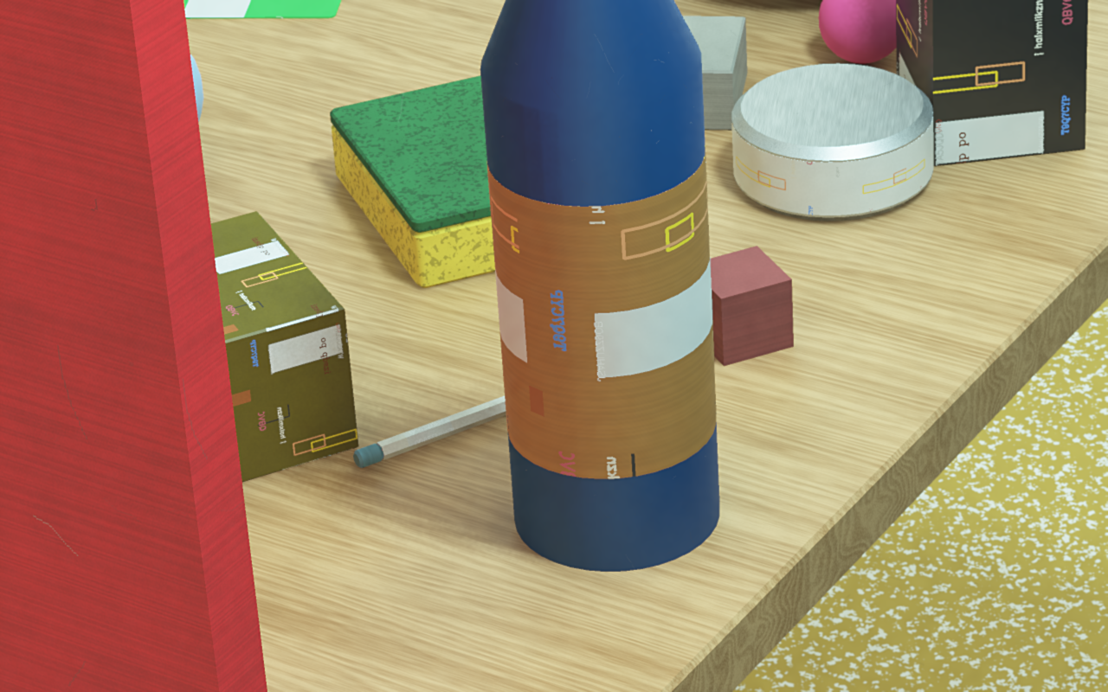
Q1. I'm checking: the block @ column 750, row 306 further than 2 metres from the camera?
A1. nope

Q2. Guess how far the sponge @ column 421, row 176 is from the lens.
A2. 1.51 metres

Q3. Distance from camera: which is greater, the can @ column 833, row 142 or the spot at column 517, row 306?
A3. the can @ column 833, row 142

